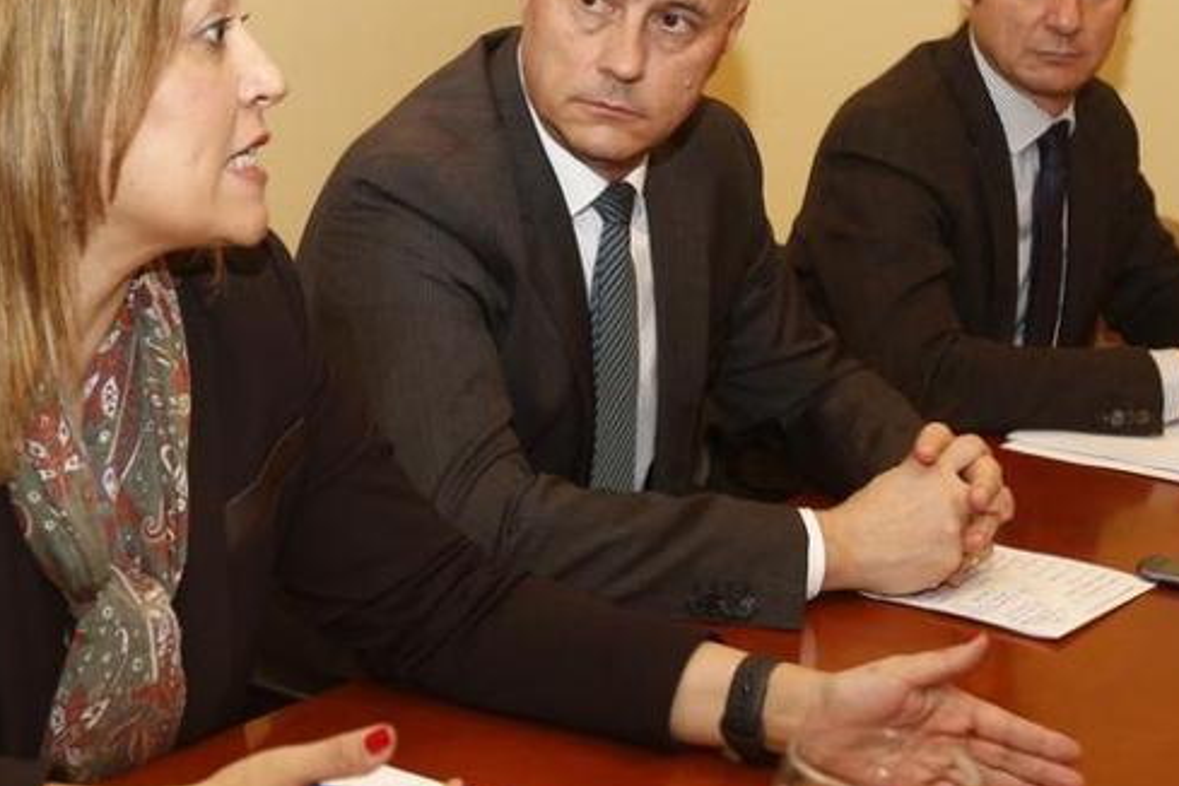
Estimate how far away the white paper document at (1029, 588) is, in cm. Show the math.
Edges: (871, 597), (1152, 584)
Actual span: about 28.5 cm
Span in pixels = sqrt((1152 - 871)^2 + (597 - 584)^2) = 281 px
Focal length: about 2320 px
Depth = focal length * actual span / span in pixels = 2320 * 28.5 / 281 = 235.3 cm
